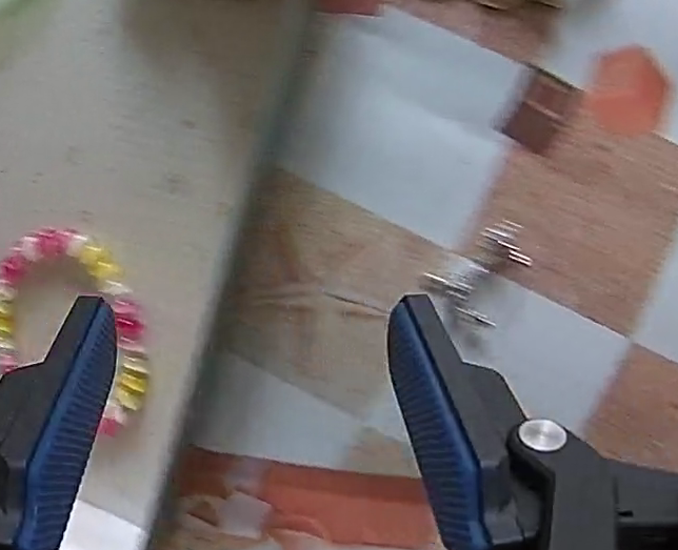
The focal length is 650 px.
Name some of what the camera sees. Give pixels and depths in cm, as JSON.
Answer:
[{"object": "tabletop", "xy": [636, 22], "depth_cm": 19.0}]

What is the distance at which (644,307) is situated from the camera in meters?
0.196

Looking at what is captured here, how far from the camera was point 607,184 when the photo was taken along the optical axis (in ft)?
0.642

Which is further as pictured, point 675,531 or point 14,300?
point 14,300

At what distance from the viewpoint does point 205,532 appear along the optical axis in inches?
8.57

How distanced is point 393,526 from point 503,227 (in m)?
0.106

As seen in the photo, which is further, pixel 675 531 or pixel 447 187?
pixel 447 187

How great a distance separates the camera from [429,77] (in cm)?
20.0

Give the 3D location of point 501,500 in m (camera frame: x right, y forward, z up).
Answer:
(0.022, 0.080, -0.030)

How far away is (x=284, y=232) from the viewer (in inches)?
8.20

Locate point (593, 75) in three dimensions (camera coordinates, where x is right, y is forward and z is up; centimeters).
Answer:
(8.5, 19.3, 6.1)

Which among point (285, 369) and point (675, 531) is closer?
point (675, 531)

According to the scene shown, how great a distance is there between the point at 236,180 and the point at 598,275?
0.397ft

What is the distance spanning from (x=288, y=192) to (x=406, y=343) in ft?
0.349

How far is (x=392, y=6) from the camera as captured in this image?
199mm

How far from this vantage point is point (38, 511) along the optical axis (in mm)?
73

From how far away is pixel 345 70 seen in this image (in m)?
0.202

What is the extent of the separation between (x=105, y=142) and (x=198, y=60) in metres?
0.043
